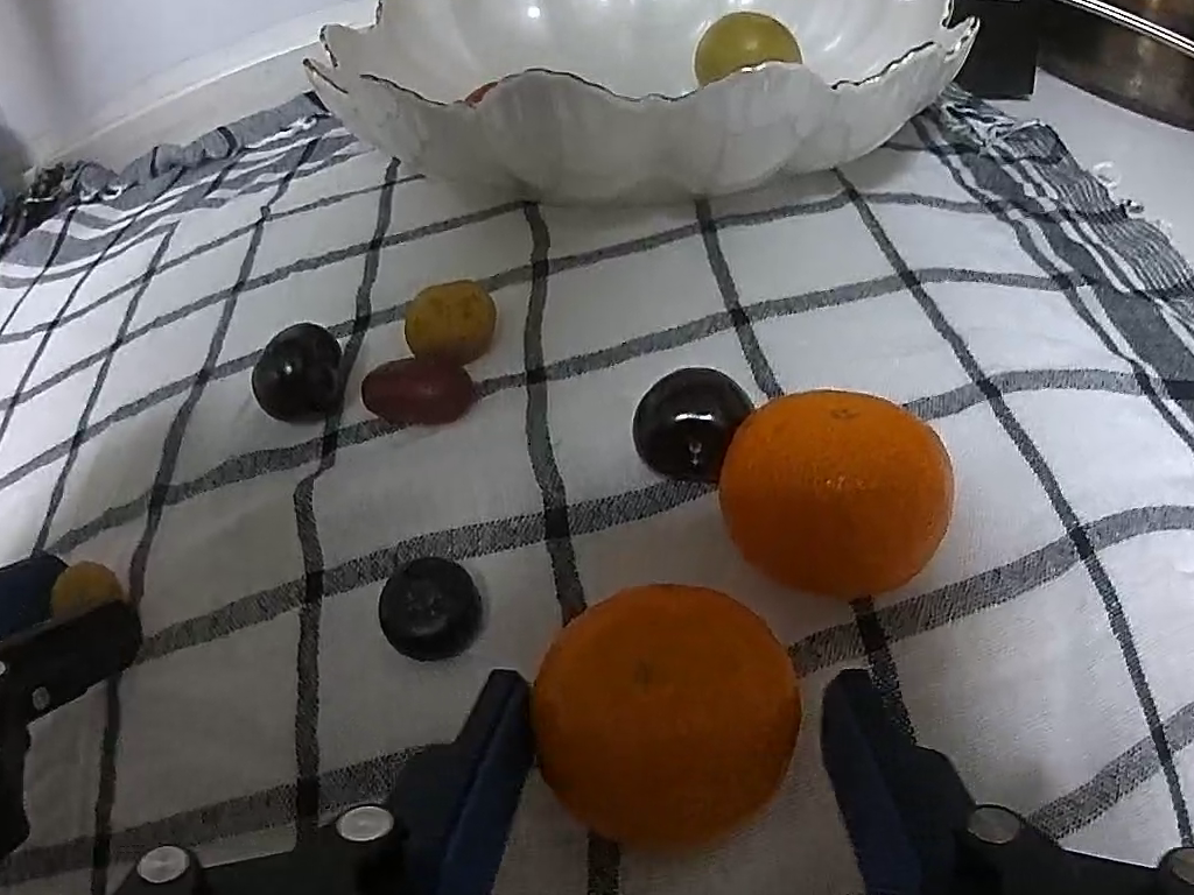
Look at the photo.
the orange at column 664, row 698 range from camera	10.2 centimeters
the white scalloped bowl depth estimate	34.5 centimeters
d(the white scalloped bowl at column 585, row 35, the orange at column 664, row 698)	38.1 centimeters
